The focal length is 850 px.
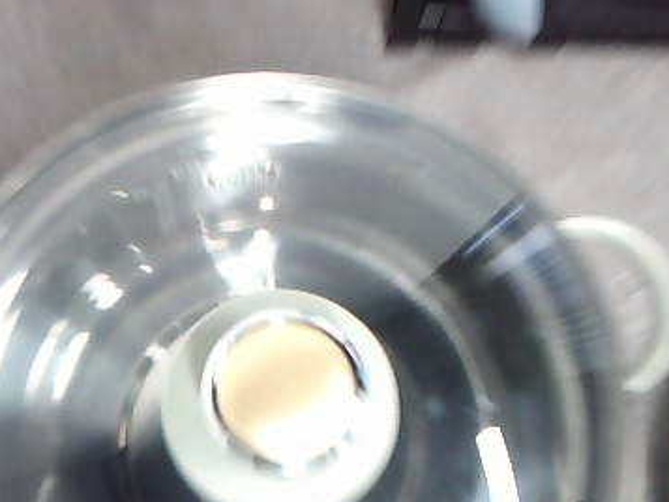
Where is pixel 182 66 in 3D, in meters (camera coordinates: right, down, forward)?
(-0.082, -0.100, 0.472)

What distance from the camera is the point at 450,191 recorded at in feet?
1.067

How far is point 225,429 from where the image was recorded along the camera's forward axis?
0.229 meters

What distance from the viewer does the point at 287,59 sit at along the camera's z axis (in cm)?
47.9

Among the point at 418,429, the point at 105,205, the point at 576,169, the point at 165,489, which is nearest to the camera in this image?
the point at 105,205

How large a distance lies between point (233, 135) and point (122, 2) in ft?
0.671

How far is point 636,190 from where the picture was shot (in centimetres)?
48.0

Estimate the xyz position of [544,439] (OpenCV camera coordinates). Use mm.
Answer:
(80, 72, 321)

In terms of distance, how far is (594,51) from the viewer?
0.501m

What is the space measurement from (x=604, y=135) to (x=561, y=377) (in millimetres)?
217

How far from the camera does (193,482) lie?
250mm

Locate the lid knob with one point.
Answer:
(280, 386)

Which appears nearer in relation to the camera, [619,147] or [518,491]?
[518,491]

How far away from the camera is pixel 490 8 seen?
0.417 meters

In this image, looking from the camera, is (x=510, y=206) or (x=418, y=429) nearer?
(x=510, y=206)

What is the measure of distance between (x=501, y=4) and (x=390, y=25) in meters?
0.077

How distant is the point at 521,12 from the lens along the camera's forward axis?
41.3 cm

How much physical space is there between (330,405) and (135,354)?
168 mm
